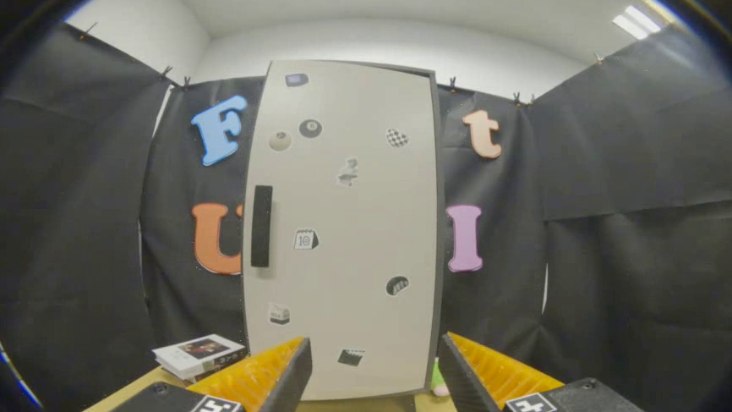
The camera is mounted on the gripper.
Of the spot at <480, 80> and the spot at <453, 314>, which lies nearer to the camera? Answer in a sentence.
Pretty sure it's the spot at <453, 314>.
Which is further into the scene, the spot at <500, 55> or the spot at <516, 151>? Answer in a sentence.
The spot at <500, 55> sits farther back.
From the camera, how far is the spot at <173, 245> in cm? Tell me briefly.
87.3 cm from the camera.
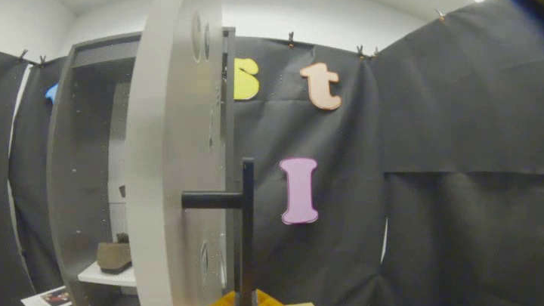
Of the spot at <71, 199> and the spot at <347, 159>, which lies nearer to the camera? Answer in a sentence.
Pretty sure it's the spot at <71, 199>.
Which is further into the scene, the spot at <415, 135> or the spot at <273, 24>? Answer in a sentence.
The spot at <273, 24> sits farther back.
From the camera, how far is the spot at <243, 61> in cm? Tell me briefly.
104.8 cm from the camera.
